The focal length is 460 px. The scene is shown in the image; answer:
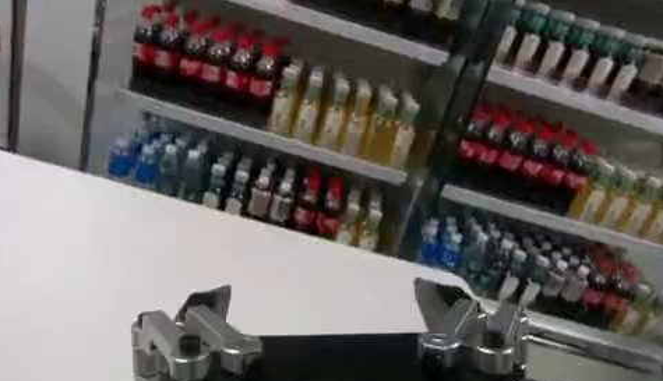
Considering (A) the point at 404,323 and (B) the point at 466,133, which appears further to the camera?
(B) the point at 466,133

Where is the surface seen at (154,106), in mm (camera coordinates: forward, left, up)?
(1307, 509, 239)

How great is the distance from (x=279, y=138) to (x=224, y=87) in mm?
223

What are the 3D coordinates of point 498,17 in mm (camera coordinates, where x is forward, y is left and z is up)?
(1150, -410, 424)

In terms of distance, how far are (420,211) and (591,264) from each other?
2.214 ft

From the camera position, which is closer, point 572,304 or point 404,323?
point 404,323

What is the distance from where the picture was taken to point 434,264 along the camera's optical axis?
1.487 metres

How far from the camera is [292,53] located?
1609 mm

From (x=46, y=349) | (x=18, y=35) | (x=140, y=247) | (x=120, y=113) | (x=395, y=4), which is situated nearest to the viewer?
(x=46, y=349)

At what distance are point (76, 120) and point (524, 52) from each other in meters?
1.758

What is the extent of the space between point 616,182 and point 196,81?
4.243 feet

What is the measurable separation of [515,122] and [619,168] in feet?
1.120

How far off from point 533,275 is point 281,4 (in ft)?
3.706

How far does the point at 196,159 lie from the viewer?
4.537 feet

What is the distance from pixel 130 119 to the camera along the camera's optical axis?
58.65 inches

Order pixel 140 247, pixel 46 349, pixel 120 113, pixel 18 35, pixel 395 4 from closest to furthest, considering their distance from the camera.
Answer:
pixel 46 349
pixel 140 247
pixel 395 4
pixel 120 113
pixel 18 35

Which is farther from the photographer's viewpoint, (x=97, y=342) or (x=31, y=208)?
(x=31, y=208)

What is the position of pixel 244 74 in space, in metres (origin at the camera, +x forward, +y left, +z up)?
(1.311, 0.248, 0.328)

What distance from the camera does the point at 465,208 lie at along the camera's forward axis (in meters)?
1.632

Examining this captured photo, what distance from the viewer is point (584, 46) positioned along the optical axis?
1311mm

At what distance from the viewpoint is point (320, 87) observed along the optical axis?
4.366ft

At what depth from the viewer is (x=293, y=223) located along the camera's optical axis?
1.462 m

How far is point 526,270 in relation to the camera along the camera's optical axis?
1501mm
